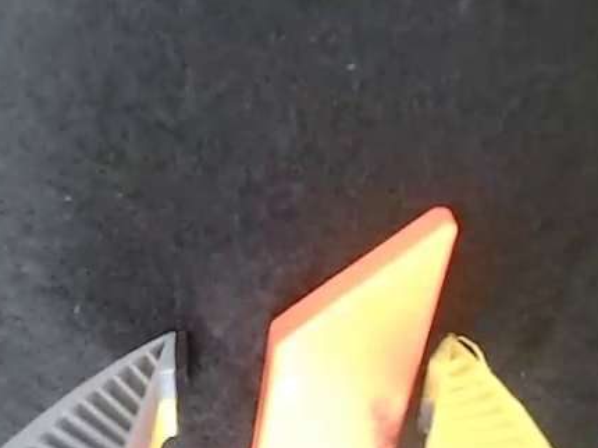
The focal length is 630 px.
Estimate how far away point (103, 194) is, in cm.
10.5
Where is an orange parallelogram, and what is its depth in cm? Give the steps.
Location: (345, 351)
Opposite edges: (268, 355), (409, 395)
Size in pixels = √((409 − 268)² + (395 − 355)²) = 147 px
True size ≈ 2.7 cm
Distance = focal length × true size / size in pixels = 630 × 2.7 / 147 = 11.6 cm
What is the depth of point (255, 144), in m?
0.10
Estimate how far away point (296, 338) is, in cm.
10.9
